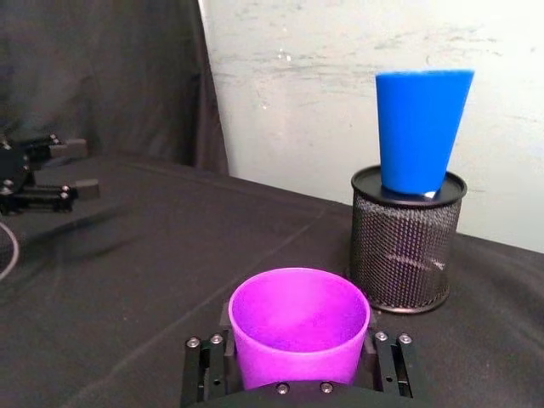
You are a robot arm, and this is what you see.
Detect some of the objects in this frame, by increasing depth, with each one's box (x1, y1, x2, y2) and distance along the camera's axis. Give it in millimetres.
1. blue plastic cup: [376, 70, 473, 195]; 215 mm
2. black mesh pen holder: [349, 166, 467, 314]; 242 mm

